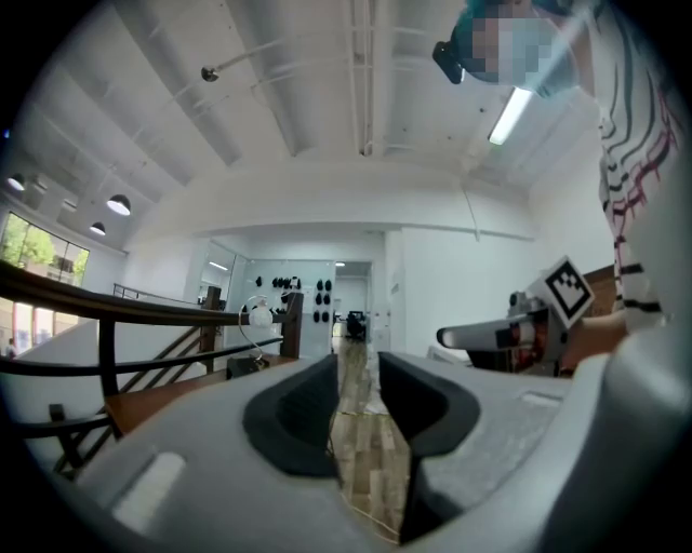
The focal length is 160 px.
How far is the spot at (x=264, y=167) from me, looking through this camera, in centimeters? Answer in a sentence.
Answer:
Along the camera's viewing axis, the spot at (x=264, y=167) is 246.6 centimeters out.
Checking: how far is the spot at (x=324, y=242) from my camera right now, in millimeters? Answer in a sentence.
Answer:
The estimated depth of the spot at (x=324, y=242) from the camera is 4182 millimeters.
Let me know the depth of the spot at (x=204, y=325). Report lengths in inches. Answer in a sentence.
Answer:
The estimated depth of the spot at (x=204, y=325) from the camera is 25.1 inches.
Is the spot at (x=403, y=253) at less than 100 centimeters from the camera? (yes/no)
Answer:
No
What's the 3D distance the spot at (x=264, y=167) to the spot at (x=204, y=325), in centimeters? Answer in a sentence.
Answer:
Measured point to point, the spot at (x=264, y=167) and the spot at (x=204, y=325) are 299.5 centimeters apart.
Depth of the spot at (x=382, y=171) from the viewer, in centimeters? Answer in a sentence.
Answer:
The spot at (x=382, y=171) lies at roughly 223.7 centimeters from the camera.
